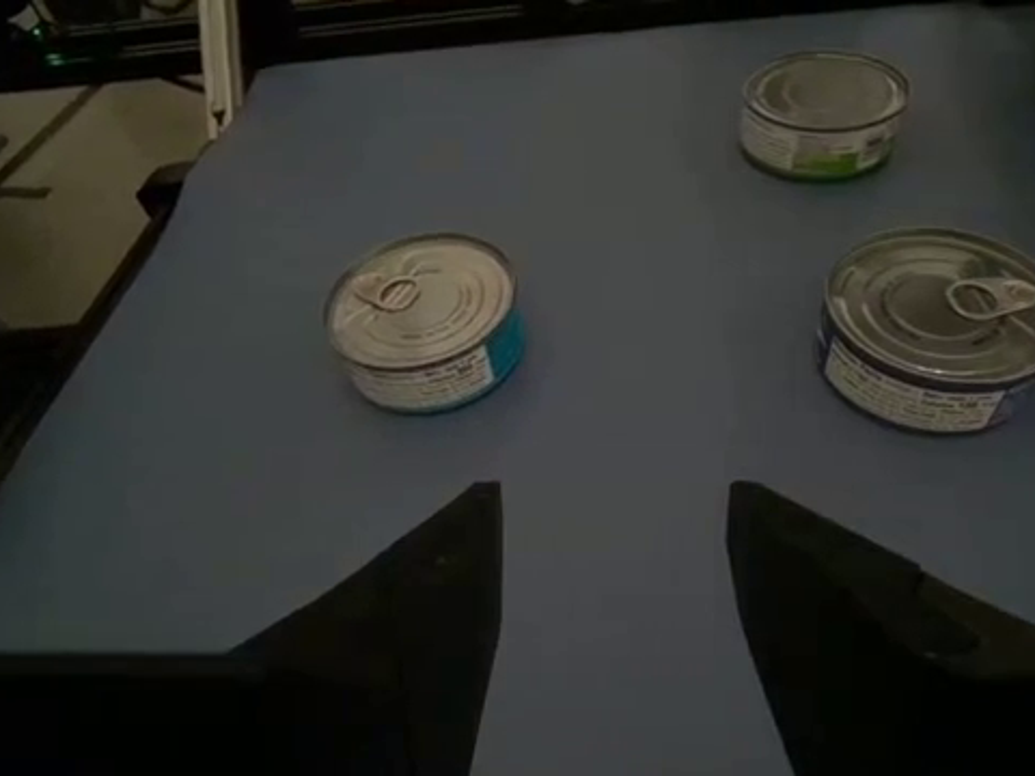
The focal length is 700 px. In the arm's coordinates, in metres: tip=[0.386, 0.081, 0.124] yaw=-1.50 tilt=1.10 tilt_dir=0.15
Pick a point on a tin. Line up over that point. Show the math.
Tin: at (945, 322)
Where the gripper would land: (645, 750)
Error right in the picture ≈ 0.124 m
Error up in the picture ≈ 0.134 m
Picture right, in the arm's axes = (cos(yaw), sin(yaw)) = (cos(-1.50), sin(-1.50)) = (0.071, -0.997)
Picture up, in the arm's axes = (-sin(yaw), cos(yaw)) = (0.997, 0.071)
Move = error right × picture right + error up × picture up = 0.124 × (0.071, -0.997) + 0.134 × (0.997, 0.071) = (0.142, -0.114) m
New position = tip + move = (0.386, 0.081) + (0.142, -0.114) = (0.528, -0.033) m
Distance to move = √(0.142² + (-0.114)²) = 0.182 m
Lined up already (within 0.02 m)? 0.182 ≥ 0.02, so no
